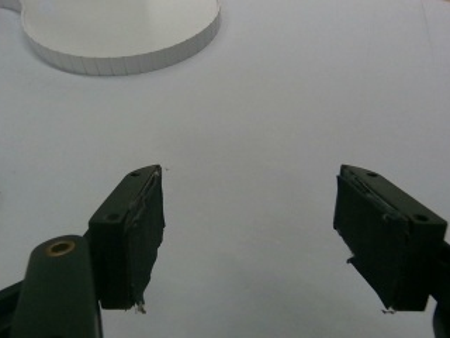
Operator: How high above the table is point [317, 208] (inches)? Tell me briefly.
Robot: Relative to the table, the height of point [317, 208] is 0.0 inches.
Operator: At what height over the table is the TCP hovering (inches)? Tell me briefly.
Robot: To bring its tips level with the table, the hand must descend 2.0 inches.
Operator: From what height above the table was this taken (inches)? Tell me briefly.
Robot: The lens's height over the table is 5.8 inches.
